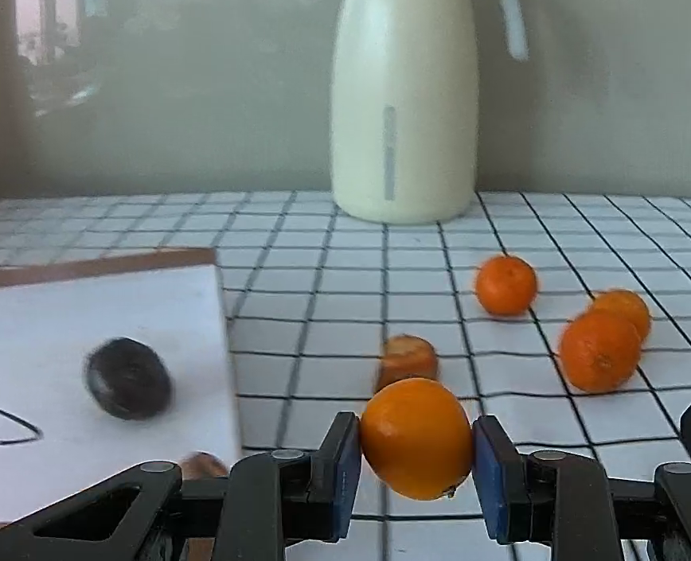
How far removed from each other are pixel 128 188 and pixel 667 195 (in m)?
0.634

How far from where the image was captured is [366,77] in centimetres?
47.4

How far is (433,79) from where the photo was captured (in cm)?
46.9

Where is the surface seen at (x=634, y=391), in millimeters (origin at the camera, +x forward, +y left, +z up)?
(280, -150, -59)

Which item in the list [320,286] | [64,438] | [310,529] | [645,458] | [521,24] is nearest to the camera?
[310,529]

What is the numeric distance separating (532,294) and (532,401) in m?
0.090

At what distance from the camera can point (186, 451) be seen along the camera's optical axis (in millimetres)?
252

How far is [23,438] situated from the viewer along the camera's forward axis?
254 millimetres

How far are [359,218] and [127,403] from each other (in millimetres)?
314

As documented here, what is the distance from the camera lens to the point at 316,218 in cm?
53.8

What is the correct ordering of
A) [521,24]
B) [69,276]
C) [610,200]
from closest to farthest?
[69,276], [521,24], [610,200]

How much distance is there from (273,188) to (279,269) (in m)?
0.235

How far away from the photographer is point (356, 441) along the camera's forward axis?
13.4 cm

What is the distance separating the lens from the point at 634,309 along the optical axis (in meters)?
0.300

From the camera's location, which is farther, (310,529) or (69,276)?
(69,276)

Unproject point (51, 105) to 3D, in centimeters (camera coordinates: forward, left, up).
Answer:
(63.1, 35.8, 20.7)

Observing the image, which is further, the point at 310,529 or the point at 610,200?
the point at 610,200

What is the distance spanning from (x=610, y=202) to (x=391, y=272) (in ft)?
0.949

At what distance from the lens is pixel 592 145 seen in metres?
0.605

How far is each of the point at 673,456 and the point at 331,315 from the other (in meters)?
0.217

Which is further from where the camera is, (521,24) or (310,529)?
(521,24)

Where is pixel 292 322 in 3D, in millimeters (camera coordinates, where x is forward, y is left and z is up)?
(363, 33, -26)

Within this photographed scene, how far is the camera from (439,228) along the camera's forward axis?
1.675ft
